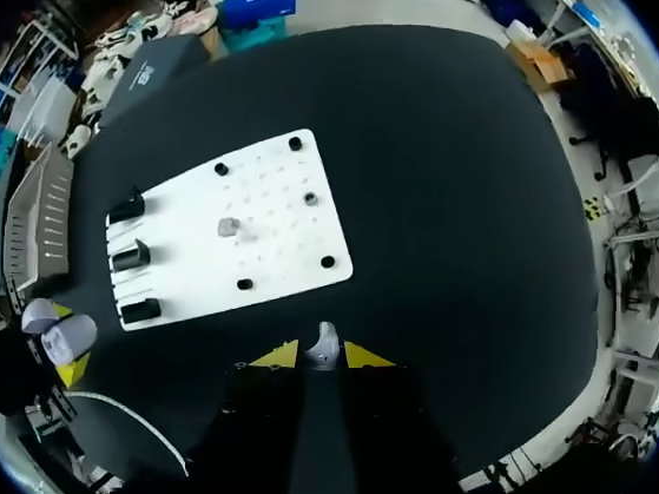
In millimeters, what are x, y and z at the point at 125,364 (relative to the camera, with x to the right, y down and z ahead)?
(-283, 165, 230)

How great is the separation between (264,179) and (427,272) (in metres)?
0.184

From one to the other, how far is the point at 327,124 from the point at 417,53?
18.6cm

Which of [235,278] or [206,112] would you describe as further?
[206,112]

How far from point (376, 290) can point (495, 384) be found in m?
0.202

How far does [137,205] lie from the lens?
21.9 cm

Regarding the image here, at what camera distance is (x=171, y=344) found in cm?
23.1

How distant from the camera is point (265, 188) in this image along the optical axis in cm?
23.2

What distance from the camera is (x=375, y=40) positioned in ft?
0.837

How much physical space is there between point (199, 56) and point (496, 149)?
77.0 cm

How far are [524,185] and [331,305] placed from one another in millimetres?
273

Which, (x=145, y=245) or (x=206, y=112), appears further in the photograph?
(x=206, y=112)

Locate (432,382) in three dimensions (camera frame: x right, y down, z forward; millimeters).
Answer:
(111, 144, 221)

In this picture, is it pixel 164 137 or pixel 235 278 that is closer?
pixel 235 278

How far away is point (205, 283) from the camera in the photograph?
0.227 metres

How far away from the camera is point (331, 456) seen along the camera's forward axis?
0.712 ft

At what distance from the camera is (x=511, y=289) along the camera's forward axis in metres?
0.225

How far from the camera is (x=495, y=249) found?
229mm

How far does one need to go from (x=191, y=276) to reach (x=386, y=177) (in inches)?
8.76

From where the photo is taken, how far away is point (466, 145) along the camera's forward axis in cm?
23.7

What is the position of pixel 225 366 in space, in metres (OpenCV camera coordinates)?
(-0.111, 0.128, 0.229)
